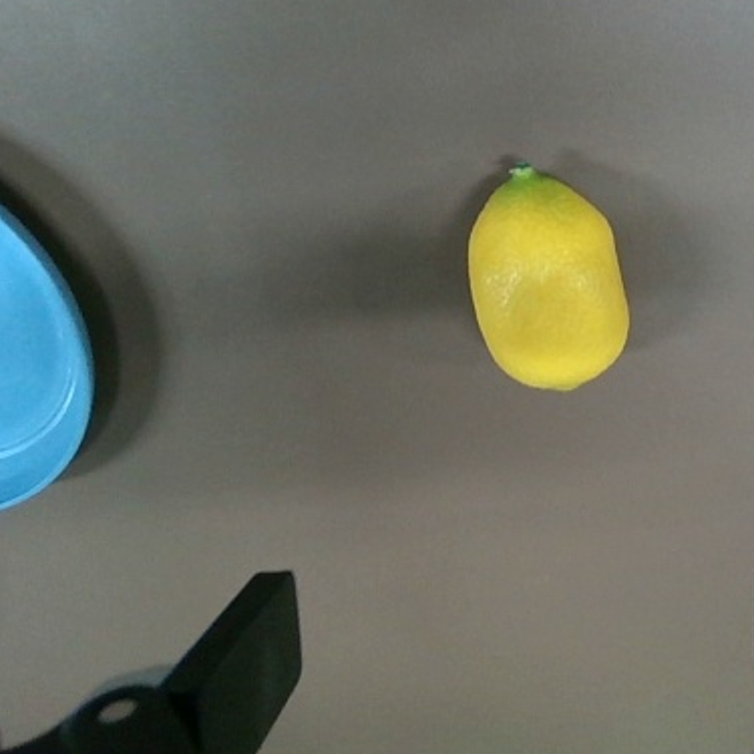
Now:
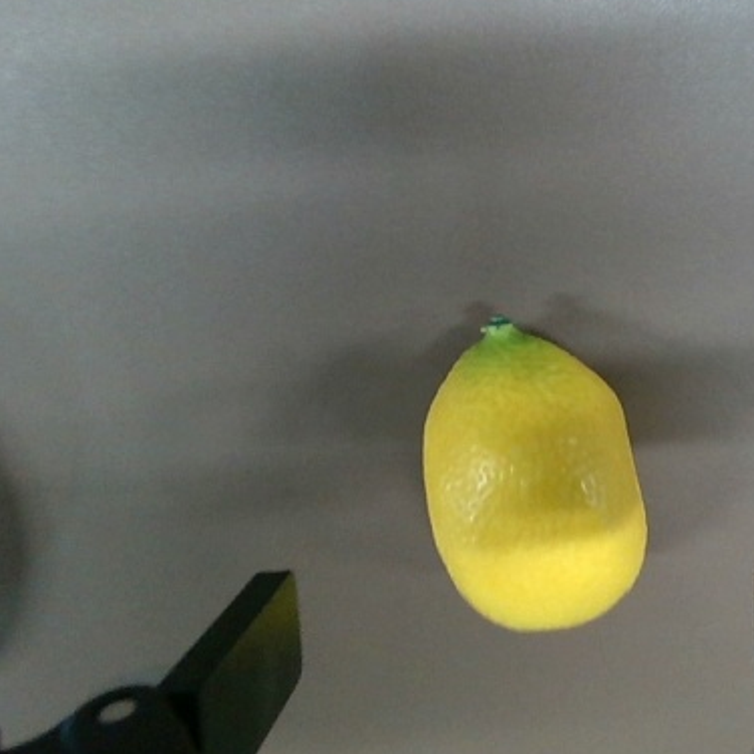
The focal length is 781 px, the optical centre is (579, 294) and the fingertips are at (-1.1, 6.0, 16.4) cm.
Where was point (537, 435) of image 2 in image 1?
[553, 241]
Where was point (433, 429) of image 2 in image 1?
[476, 239]
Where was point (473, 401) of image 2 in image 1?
[506, 219]
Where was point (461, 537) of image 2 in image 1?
[497, 314]
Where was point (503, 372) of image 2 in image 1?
[527, 200]
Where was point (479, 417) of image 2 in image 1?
[511, 230]
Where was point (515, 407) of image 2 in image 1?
[536, 223]
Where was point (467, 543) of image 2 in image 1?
[502, 318]
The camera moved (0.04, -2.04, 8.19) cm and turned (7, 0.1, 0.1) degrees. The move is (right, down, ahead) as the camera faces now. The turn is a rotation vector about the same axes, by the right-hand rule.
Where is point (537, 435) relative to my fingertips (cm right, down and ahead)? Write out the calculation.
Match in image 1: (553, 241)
Lens distortion: small
With the camera's turn undone = (553, 241) rotated by (-7, -0.1, -0.1) degrees = (552, 337)
Disparity in y = 337 - 435 = -98 px
Pixels from centre = 337 - 294 = 43 px
Depth = (focal length × move down - pixels from centre × move ahead) / disparity = (781 × (-2.04) - 43 × 8.19) / (-98) = (-1593.24 - 352.17) / (-98) = -1945.41 / (-98) = 19.9 cm
Right of the camera = (x - centre x) × depth / focal length = (537 - 579) × 19.9 / 781 = -1.1 cm
Down from the camera = (y - centre y) × depth / focal length = (435 - 294) × 19.9 / 781 = 3.6 cm
Offset = (right, down, depth) - fingertips = (-1.1, 3.6, 19.9) - (-1.1, 6.0, 16.4) = (0.0, -2.4, 3.5) cm
Between the fingers? no
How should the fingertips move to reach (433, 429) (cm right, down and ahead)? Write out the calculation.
Match in image 1: (476, 239)
Lens distortion: small
With the camera's turn undone = (476, 239) rotated by (-7, -0.1, -0.1) degrees = (475, 335)
Disparity in y = 335 - 429 = -94 px
Pixels from centre = 335 - 294 = 41 px
Depth = (focal length × move down - pixels from centre × move ahead) / disparity = (781 × (-2.04) - 41 × 8.19) / (-94) = (-1593.24 - 335.79) / (-94) = -1929.03 / (-94) = 20.5 cm
Right of the camera = (x - centre x) × depth / focal length = (433 - 579) × 20.5 / 781 = -3.8 cm
Down from the camera = (y - centre y) × depth / focal length = (429 - 294) × 20.5 / 781 = 3.5 cm
Offset = (right, down, depth) - fingertips = (-3.8, 3.5, 20.5) - (-1.1, 6.0, 16.4) = (-2.7, -2.5, 4.1) cm
Between the fingers? no
